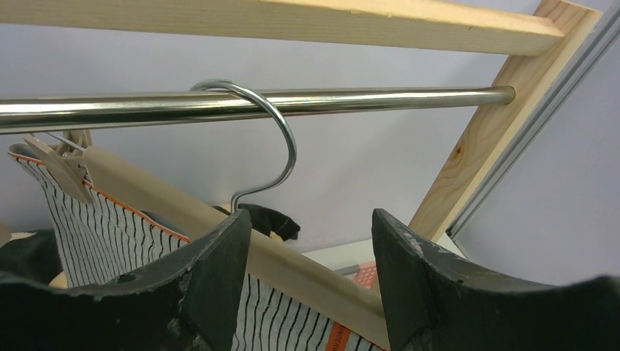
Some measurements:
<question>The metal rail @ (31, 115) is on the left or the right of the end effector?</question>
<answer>Left</answer>
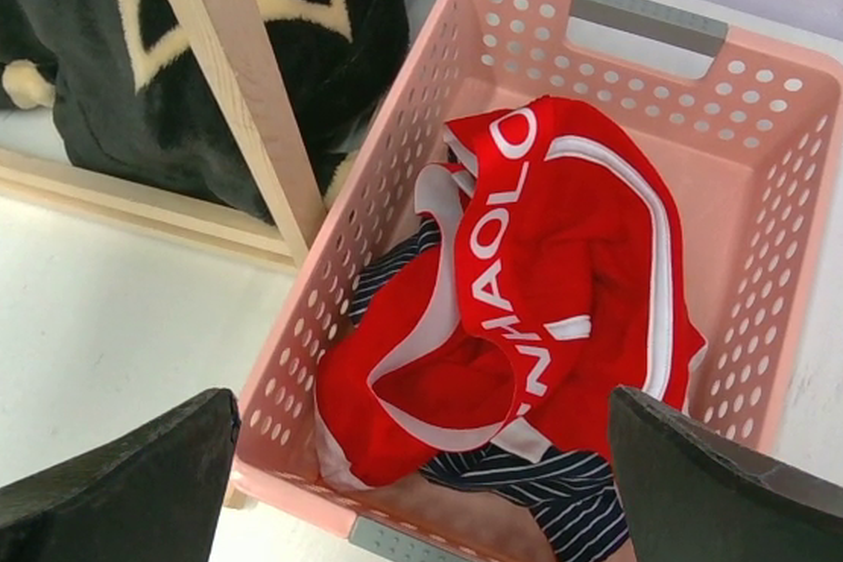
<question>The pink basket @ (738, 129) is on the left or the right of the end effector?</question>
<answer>Right</answer>
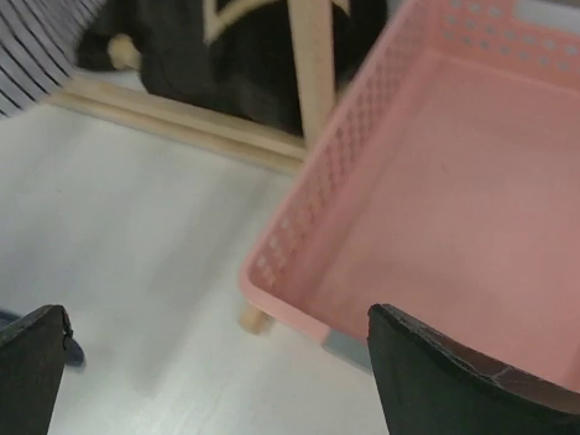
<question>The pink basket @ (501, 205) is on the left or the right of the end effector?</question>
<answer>Right</answer>
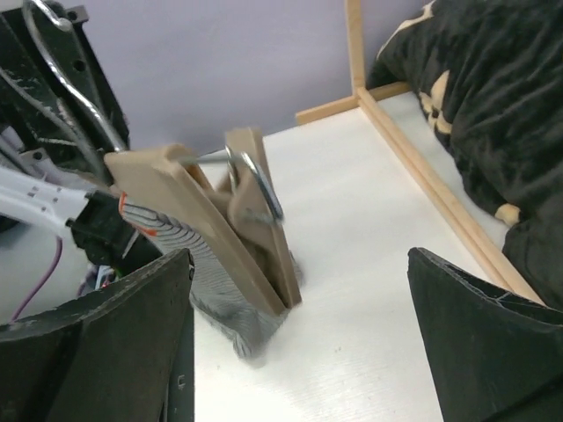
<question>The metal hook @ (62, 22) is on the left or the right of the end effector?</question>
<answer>Left</answer>
